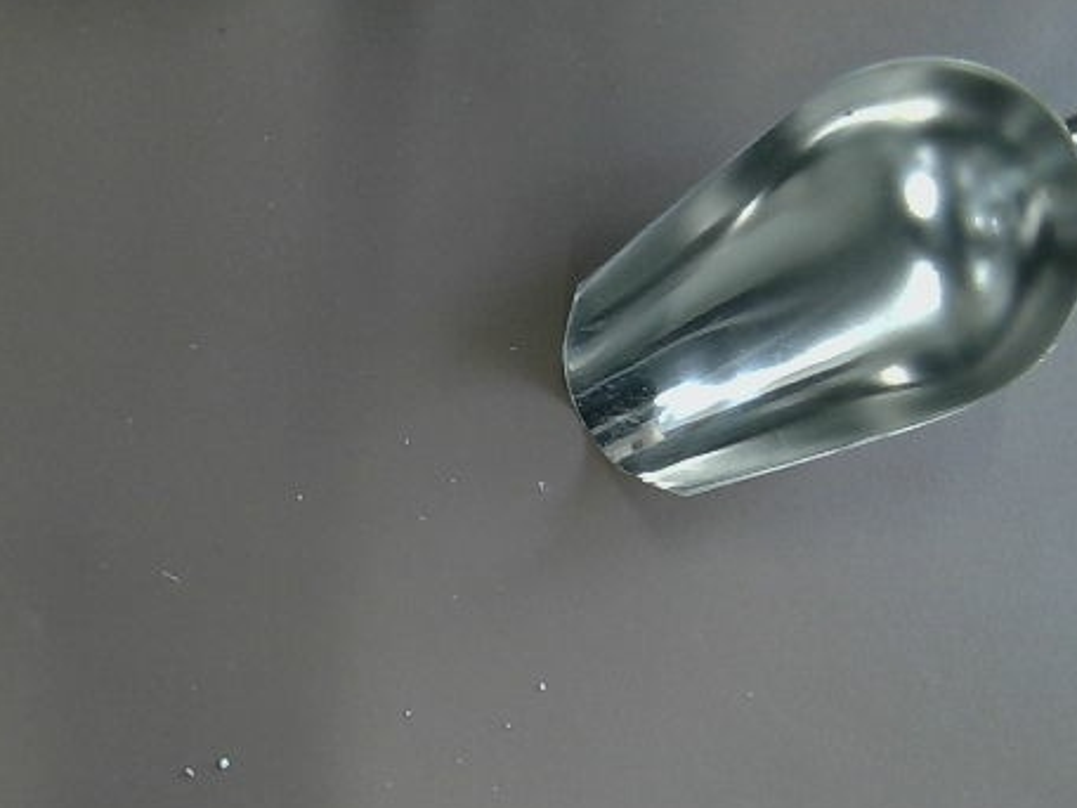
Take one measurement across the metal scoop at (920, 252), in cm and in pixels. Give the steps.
Actual size ≈ 9.7 cm
Endpoints: (808, 101), (1013, 376)
Size in the image = sqrt((1013 - 808)^2 + (376 - 101)^2) = 343 px
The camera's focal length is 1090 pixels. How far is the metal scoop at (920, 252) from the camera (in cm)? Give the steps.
Distance from the camera = focal length * actual size / size in the image = 1090 * 9.7 / 343 = 30.8 cm
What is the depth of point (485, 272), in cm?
34.2
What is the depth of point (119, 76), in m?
0.34
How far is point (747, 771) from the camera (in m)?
0.35
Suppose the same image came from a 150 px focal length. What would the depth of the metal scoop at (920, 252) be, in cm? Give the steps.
Distance from the camera = focal length * actual size / size in the image = 150 * 9.7 / 343 = 4.2 cm
